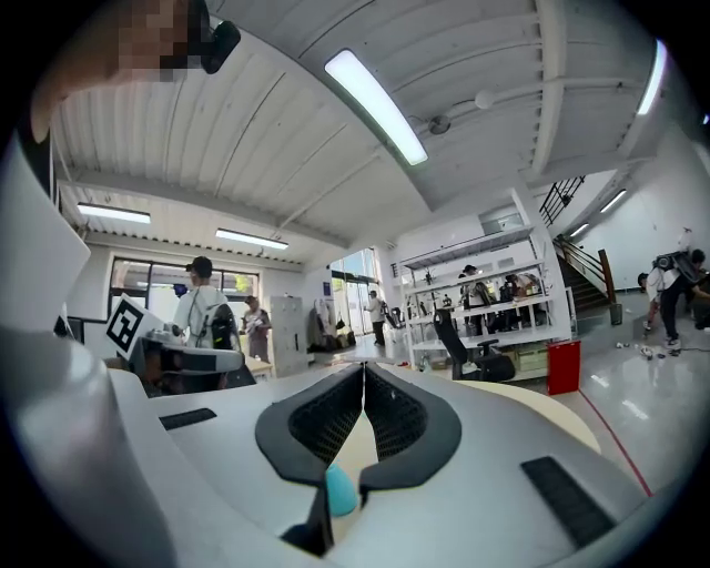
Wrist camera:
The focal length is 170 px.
Prompt: Give me the depth of the surface at [242, 183]. Round it.
Response: That's 164cm.

Prompt: Tell me whether the surface at [286, 333] is closer to the camera than the surface at [346, 263]. (Y/N)
Response: Y

Prompt: how far away is the surface at [438, 368] from the camera in this shot
Round it.
Response: 219cm, roughly.

Prompt: ok so the surface at [371, 358] and the surface at [488, 336], which one is further away from the camera in this shot
Response: The surface at [371, 358] is further.

Prompt: please estimate depth for the surface at [483, 174]
Round it.
Response: Around 190cm.

